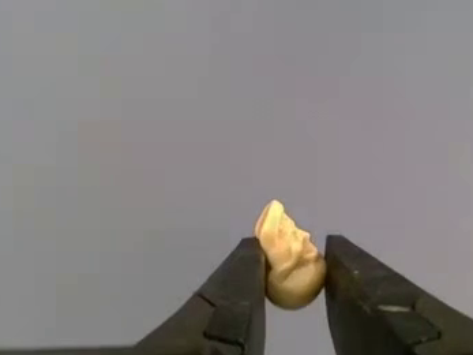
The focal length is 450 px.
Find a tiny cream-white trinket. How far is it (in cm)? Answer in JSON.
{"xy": [289, 260], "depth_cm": 9.7}
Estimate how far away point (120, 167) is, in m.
0.18
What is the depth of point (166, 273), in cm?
17.7
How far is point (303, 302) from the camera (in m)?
0.10
